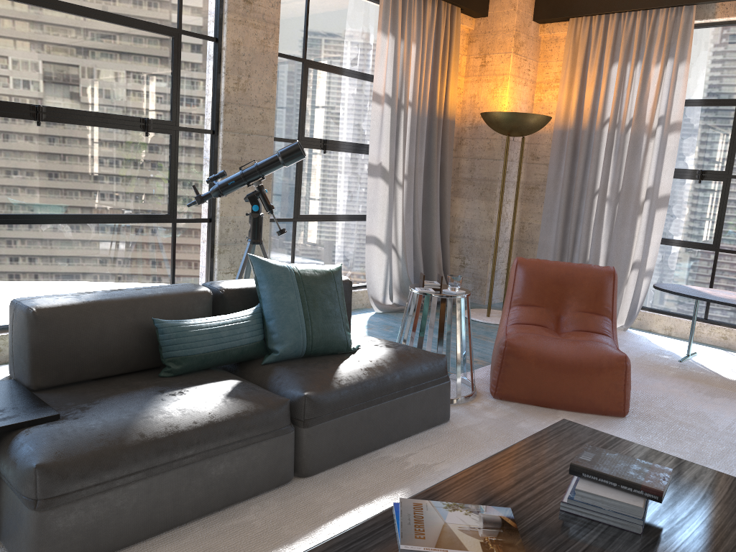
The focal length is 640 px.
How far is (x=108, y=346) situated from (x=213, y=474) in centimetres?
67

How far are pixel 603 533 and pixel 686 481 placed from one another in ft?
1.79

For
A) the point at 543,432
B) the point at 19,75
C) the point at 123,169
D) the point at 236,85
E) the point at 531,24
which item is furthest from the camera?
the point at 531,24

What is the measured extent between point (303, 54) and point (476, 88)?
2080 millimetres

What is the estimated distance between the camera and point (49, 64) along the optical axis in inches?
144

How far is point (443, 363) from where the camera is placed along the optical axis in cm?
324

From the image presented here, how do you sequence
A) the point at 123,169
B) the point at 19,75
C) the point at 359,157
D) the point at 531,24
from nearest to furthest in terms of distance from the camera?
the point at 19,75, the point at 123,169, the point at 359,157, the point at 531,24

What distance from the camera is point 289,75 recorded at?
16.1 ft

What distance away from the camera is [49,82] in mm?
3673

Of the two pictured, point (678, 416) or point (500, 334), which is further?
point (500, 334)

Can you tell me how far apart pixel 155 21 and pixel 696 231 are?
4.66 m

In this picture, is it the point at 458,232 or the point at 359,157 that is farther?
the point at 458,232

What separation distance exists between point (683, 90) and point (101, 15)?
453 cm

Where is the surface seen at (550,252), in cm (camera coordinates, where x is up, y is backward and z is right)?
(23, -623, 179)

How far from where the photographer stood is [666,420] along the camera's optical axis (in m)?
3.56

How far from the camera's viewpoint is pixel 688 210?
18.4ft

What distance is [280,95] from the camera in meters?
4.89

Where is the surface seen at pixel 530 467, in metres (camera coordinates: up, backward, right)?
(-0.64, -2.14, 0.54)

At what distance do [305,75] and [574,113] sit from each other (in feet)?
8.55

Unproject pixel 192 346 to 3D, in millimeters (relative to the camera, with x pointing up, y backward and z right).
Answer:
(-285, -2588, -711)

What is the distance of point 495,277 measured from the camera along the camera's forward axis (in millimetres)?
6504

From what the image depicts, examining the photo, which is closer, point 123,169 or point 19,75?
point 19,75

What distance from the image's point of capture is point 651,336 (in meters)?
5.60
